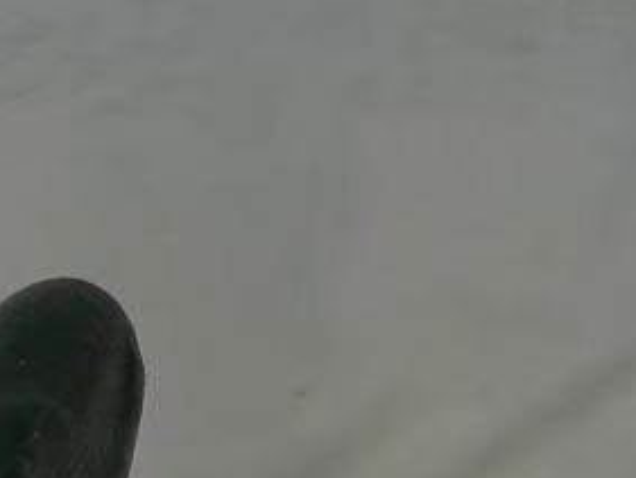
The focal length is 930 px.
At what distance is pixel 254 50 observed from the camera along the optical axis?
285 millimetres

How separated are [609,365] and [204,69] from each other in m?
0.238

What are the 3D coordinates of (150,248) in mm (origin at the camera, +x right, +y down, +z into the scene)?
(-62, 4, 351)

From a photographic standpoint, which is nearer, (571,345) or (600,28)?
(600,28)

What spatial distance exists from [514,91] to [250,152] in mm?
90

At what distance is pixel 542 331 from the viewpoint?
39.6cm

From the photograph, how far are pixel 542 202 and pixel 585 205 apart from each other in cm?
1.6

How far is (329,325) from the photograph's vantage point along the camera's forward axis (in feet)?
1.283

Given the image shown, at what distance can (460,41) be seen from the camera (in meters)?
0.283

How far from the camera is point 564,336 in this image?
1.309ft

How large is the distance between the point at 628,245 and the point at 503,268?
0.048m

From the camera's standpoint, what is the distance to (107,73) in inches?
11.42

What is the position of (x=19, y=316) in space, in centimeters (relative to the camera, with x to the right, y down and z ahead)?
(-3.0, 0.8, 9.3)

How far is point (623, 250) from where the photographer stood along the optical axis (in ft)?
1.162

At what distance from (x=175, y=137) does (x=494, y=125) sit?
0.105m

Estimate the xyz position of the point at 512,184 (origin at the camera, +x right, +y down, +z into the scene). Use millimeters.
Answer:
(69, -19, 328)

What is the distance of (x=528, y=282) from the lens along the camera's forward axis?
0.369 meters

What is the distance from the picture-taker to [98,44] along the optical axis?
28.2 centimetres

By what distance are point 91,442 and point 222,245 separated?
26.8cm
